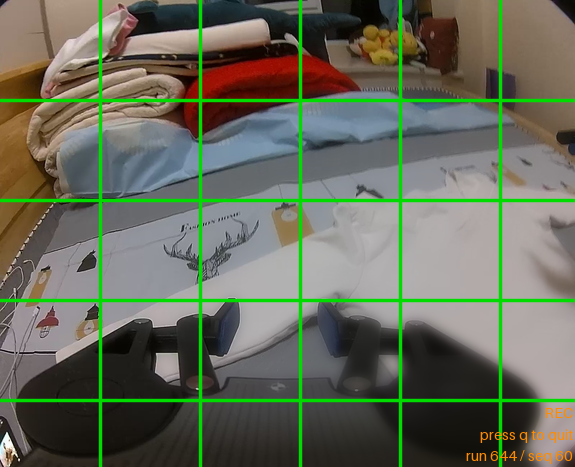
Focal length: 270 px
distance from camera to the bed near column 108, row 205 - 68.7 cm
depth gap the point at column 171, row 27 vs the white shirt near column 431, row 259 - 29.6 cm
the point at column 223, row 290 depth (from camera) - 39.1 cm
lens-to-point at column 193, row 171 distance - 70.3 cm
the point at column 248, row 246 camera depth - 45.8 cm
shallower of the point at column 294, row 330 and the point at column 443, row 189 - the point at column 294, row 330
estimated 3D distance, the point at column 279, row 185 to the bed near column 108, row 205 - 52.7 cm
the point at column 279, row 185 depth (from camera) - 59.7 cm
